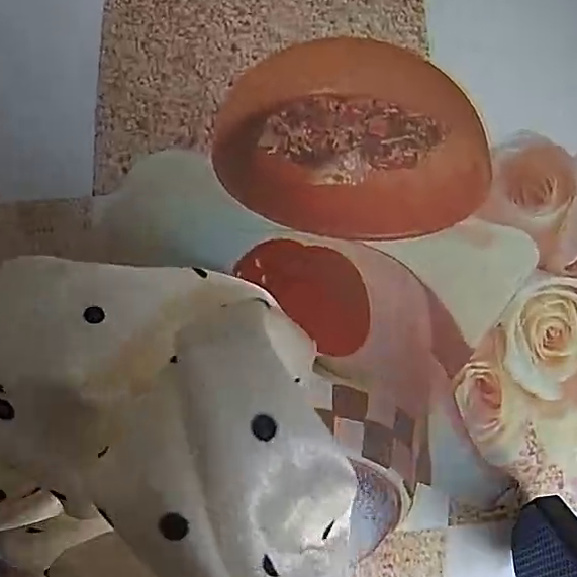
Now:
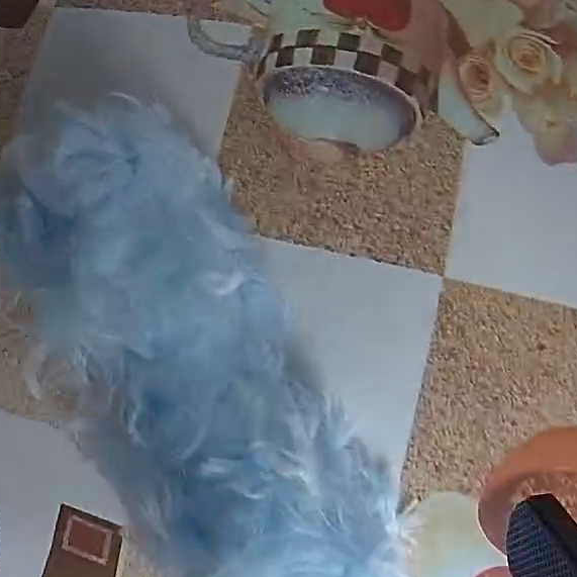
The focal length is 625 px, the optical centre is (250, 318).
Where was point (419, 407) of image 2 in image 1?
[103, 62]
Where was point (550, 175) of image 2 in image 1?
out of view
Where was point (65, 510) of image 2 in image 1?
out of view
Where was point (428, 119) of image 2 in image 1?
out of view
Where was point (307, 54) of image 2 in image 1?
out of view
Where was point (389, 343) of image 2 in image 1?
[56, 7]
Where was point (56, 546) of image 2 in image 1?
out of view
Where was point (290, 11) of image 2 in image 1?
out of view
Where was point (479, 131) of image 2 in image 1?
out of view
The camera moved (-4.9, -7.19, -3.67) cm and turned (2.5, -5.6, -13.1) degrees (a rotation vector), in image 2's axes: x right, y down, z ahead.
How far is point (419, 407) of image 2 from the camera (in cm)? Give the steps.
Same point in image 1: (103, 62)
Lens distortion: too large to triangulate
Depth by eye ≈ 15.4 cm
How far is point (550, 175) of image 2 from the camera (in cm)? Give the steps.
Same point in image 1: out of view, so can't triangulate
Depth by eye ≈ 15.6 cm
